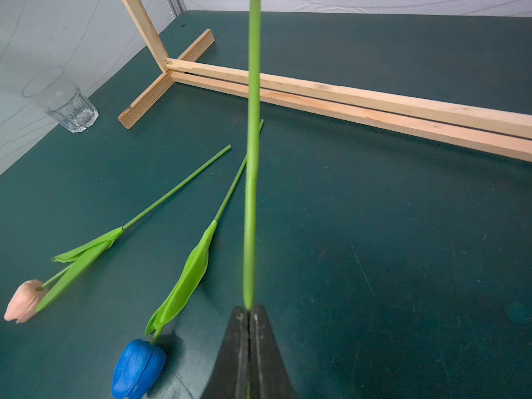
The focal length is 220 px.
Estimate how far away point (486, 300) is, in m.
0.175
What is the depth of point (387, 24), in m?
0.393
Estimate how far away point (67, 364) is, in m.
0.230
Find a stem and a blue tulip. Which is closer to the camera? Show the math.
Stem: at (228, 147), depth ≈ 32.8 cm
Blue tulip: at (142, 360), depth ≈ 18.2 cm
Compare the depths: 18.2 < 32.8
Closer to the camera: blue tulip
